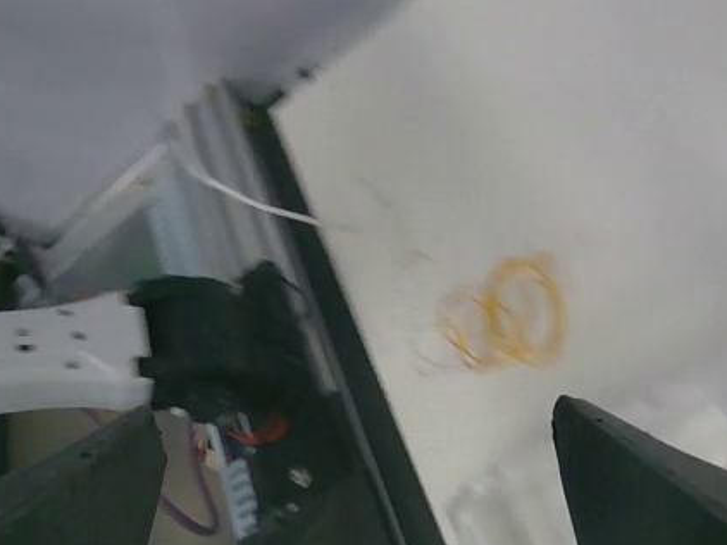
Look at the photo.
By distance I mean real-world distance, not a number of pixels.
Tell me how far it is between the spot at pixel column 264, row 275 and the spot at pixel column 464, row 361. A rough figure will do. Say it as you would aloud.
nineteen centimetres
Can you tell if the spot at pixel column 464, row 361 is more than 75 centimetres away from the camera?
nope
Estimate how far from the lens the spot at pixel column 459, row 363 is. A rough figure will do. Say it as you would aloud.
forty-six centimetres
